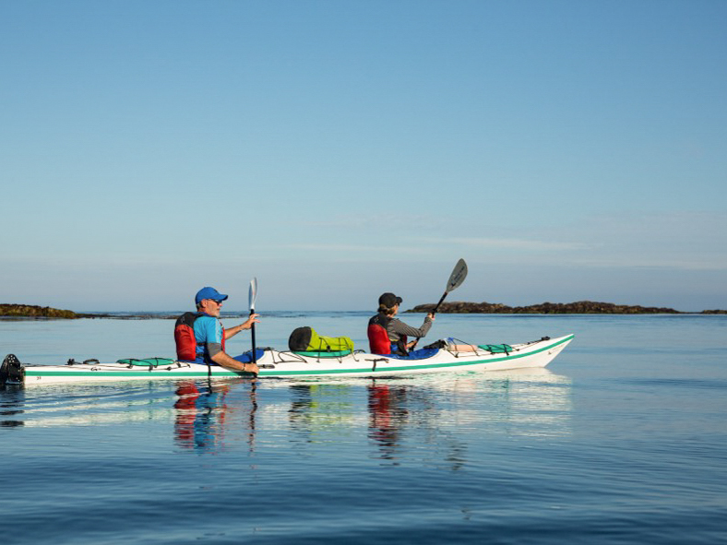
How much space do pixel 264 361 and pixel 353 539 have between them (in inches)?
440

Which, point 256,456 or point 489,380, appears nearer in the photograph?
point 256,456

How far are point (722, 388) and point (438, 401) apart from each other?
7087 mm

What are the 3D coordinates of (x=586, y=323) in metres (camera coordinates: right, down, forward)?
(20.33, 4.65, 66.75)

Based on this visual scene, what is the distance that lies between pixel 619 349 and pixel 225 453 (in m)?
25.0

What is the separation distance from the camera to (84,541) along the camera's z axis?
5.10 m

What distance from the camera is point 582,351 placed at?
28452mm

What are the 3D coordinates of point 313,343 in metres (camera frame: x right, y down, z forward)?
(-1.16, 1.64, 16.84)

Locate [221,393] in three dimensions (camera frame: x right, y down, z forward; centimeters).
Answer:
(-277, 237, 1431)

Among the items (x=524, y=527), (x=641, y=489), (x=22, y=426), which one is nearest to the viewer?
(x=524, y=527)

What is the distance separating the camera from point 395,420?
11.0 metres

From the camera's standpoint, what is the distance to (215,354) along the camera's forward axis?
48.9 ft

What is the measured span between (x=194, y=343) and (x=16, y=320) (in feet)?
176

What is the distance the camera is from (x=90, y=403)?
41.3 feet

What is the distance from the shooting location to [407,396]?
14.0 meters

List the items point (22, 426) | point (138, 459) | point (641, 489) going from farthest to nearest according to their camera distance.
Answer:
point (22, 426) > point (138, 459) > point (641, 489)

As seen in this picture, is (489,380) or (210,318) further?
(489,380)

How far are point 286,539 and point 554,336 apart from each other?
36780 millimetres

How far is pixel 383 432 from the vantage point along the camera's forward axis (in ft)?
32.8

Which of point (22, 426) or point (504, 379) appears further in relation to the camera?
point (504, 379)

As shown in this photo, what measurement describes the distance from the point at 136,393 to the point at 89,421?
332 cm

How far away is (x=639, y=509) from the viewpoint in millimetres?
6011

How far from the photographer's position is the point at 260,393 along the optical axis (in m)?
14.4
